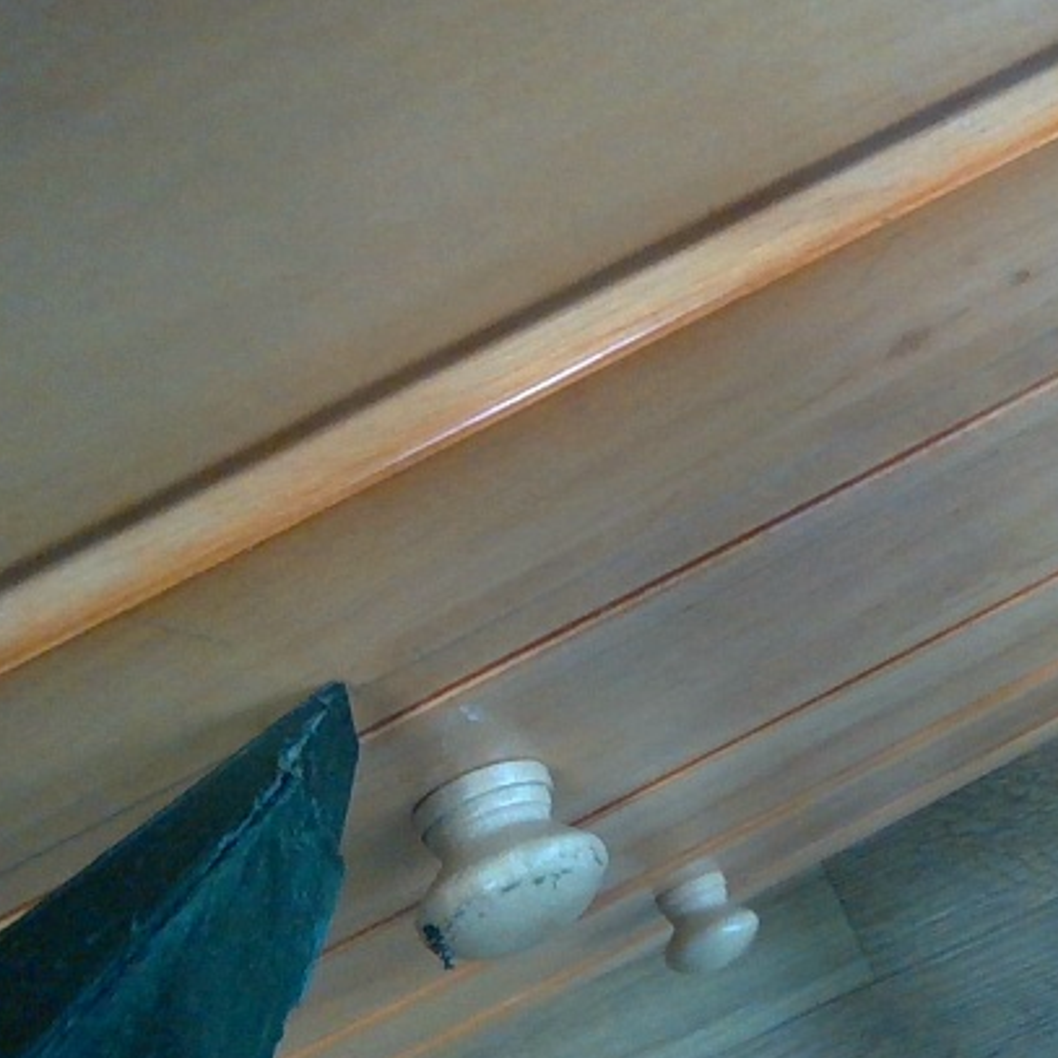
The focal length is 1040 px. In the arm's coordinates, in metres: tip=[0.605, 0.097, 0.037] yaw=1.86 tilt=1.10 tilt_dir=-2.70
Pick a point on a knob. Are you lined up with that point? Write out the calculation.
Knob: pixel (518, 879)
Going straight down, the gripper lands at: (939, 995)
Gap right in the image ≈ -0.034 m
Gap up in the image ≈ -0.012 m, ignoring height (the point only appears above the landing spot because of the viewpoint)
Image right, in the arm's axes = (cos(yaw), sin(yaw)) = (cos(1.86), sin(1.86)) = (-0.285, 0.958)
Image up, in the arm's axes = (-sin(yaw), cos(yaw)) = (-0.958, -0.285)
Move = gap right × image right + gap up × image up = -0.034 × (-0.285, 0.958) + (-0.012) × (-0.958, -0.285) = (0.021, -0.029) m
Goal = tip + move = (0.605, 0.097) + (0.021, -0.029) = (0.626, 0.068) m
Distance to move = √(0.021² + (-0.029)²) = 0.036 m
Lined up (within 0.02 m)? 0.036 ≥ 0.02, so no
